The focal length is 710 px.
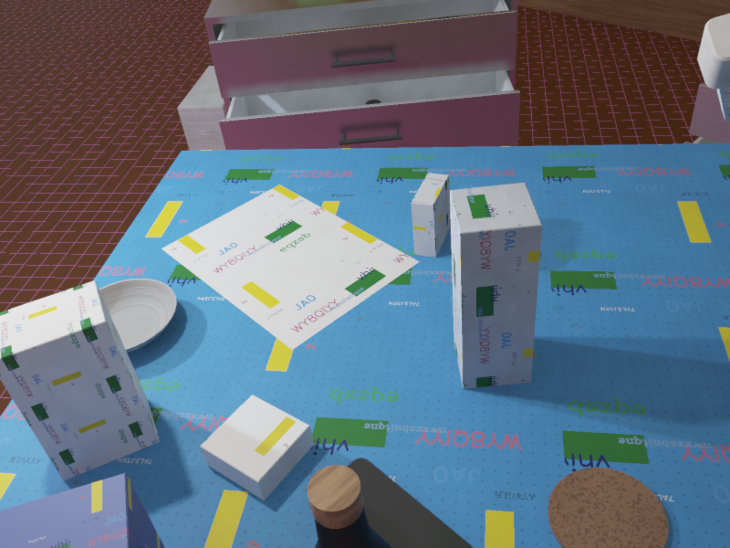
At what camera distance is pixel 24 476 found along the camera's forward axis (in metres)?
0.71

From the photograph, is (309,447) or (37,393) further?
(309,447)

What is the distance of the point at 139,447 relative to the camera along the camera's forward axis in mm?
719

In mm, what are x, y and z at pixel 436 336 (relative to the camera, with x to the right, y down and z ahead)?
(81, 71, 805)

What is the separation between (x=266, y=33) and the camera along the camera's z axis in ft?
5.72

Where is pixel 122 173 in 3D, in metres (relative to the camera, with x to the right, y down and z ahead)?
(-0.878, -0.365, 2.573)

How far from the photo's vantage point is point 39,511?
18.40 inches

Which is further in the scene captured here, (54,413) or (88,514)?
(54,413)

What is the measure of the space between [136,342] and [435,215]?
15.46 inches

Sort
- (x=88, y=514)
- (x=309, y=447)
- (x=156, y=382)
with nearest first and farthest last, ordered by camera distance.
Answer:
(x=88, y=514)
(x=309, y=447)
(x=156, y=382)

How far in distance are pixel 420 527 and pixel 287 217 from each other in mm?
529

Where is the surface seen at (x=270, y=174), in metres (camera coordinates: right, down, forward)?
(-0.149, -0.156, 1.120)

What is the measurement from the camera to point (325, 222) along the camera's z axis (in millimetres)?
1003

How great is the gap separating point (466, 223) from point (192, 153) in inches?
27.84

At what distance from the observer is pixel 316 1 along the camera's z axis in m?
1.58

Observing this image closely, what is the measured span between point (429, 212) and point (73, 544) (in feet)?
1.83

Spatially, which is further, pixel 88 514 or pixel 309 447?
pixel 309 447

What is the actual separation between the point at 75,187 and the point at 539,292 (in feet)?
6.93

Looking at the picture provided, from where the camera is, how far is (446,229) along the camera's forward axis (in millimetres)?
947

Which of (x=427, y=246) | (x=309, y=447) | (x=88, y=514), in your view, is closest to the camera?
(x=88, y=514)

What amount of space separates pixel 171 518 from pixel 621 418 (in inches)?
17.31

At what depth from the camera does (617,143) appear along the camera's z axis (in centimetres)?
238.9

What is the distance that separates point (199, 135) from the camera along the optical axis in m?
2.46
